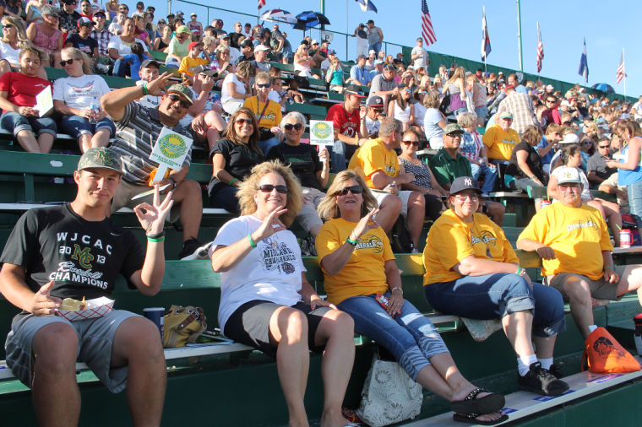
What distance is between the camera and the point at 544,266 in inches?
177

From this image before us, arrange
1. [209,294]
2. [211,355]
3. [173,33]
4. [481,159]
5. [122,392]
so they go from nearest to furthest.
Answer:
[122,392]
[211,355]
[209,294]
[481,159]
[173,33]

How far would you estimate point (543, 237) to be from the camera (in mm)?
4531

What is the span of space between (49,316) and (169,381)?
2.16ft

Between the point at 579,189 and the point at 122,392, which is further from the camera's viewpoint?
the point at 579,189

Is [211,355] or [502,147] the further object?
[502,147]

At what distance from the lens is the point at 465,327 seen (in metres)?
3.74

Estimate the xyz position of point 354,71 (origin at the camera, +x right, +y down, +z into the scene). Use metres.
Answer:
(0.74, -3.16, 12.23)

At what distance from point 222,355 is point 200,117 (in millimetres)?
3214

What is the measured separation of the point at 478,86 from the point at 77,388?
1045cm

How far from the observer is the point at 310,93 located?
11.0m

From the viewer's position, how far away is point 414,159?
596 cm

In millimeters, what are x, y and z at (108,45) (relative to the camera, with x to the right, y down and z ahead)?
(-3357, -2649, 8711)

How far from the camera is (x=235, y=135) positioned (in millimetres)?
4953

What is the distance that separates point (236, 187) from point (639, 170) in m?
5.14

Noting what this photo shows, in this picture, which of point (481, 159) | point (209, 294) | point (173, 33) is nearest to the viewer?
point (209, 294)

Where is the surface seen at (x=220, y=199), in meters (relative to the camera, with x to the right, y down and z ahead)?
(-0.83, -0.12, 4.57)

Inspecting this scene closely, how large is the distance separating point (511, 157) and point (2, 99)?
243 inches

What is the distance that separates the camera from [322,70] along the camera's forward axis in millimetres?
12992

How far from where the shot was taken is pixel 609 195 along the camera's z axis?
788 centimetres

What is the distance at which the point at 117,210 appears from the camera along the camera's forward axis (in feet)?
13.6

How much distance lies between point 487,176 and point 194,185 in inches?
170

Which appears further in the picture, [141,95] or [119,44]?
[119,44]
